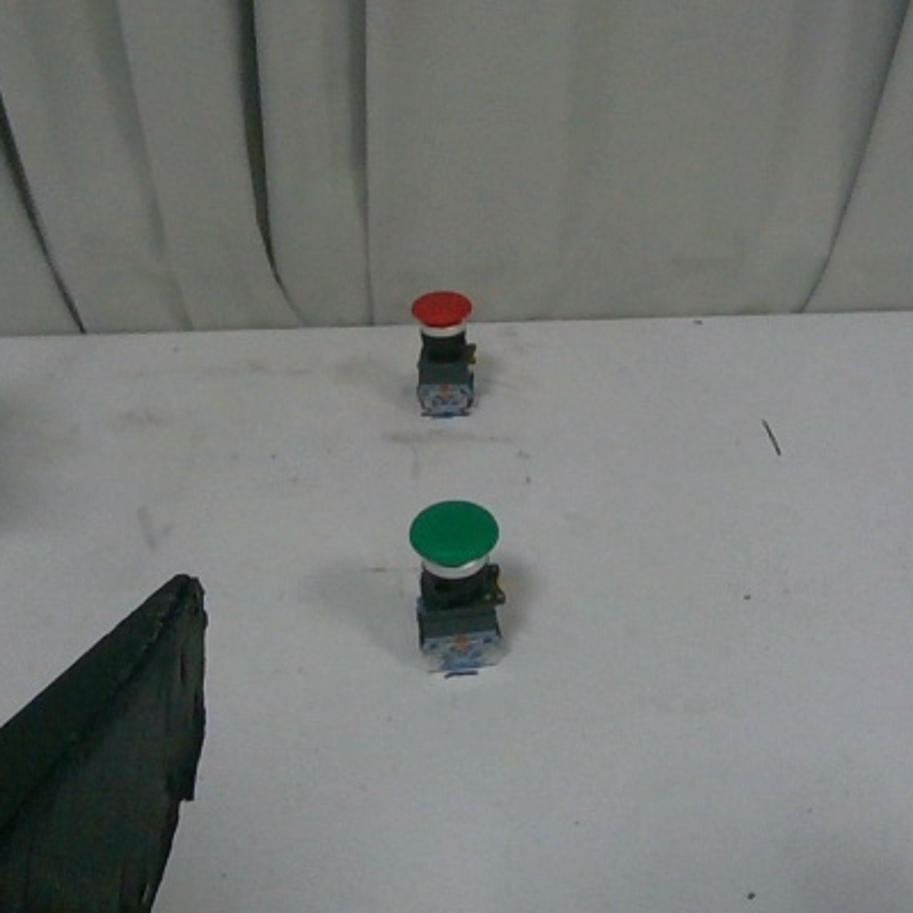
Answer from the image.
If the camera's far clipping plane were pulled steadily inward, which of the green button at <454, 534> or the red-capped button at <438, 307> would get clipped first?

The red-capped button.

Would the green button at <454, 534> need a longer hook than the red-capped button at <438, 307> to pull it in to the camera?

No.

